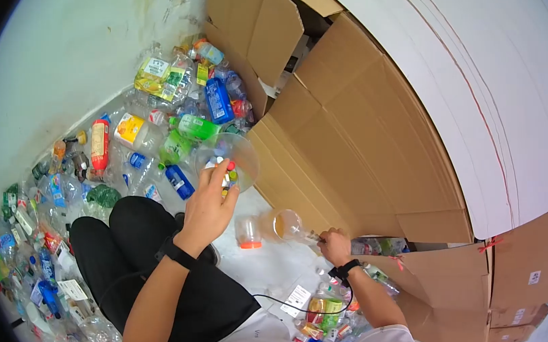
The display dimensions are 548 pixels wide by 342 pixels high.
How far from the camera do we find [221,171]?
0.357 meters

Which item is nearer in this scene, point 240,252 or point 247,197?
point 240,252

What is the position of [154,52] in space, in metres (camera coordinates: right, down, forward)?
(-0.505, -0.488, 0.650)

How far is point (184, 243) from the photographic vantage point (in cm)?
29.1

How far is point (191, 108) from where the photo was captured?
74.5 centimetres

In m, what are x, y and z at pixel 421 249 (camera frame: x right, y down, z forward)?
(0.575, 0.311, 0.621)

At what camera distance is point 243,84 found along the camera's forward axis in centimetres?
77.7

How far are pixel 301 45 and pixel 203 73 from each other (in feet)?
1.358

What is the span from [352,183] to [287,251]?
1.390 feet

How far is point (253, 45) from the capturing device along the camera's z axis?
539 millimetres

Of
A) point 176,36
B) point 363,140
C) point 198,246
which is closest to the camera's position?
point 198,246

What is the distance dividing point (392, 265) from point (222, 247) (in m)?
0.881

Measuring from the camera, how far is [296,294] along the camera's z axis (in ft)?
2.800

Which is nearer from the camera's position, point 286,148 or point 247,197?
point 286,148

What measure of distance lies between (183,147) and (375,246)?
43.84 inches

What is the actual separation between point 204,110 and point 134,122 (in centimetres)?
30.4

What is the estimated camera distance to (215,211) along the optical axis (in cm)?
31.7

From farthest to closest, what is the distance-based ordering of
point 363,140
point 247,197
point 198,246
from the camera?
point 247,197, point 363,140, point 198,246

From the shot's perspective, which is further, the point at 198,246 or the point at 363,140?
the point at 363,140

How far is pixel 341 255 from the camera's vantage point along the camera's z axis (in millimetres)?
498

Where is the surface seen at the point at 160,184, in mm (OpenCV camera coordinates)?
(-483, 58, 786)

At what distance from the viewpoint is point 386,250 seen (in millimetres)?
1029

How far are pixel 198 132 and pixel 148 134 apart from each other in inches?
9.37
